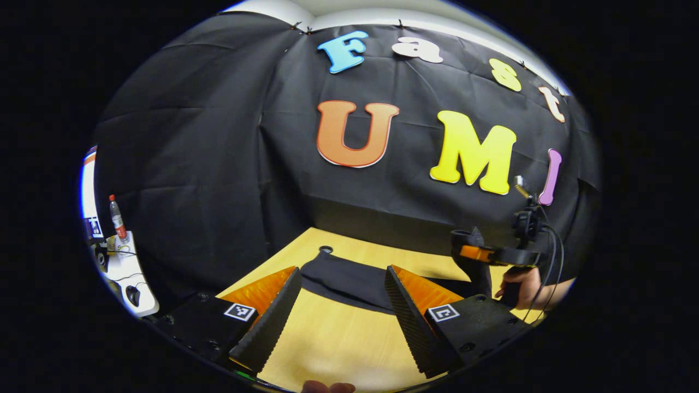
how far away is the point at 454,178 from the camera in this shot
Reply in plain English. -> The camera is 0.532 metres from the point at 454,178.
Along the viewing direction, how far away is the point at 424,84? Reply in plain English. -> The depth is 0.485 metres.
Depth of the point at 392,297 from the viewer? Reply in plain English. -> About 0.112 metres from the camera.
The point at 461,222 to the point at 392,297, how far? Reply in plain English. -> Close to 0.584 metres.
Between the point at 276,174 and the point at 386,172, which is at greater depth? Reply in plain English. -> The point at 276,174, it's more distant.
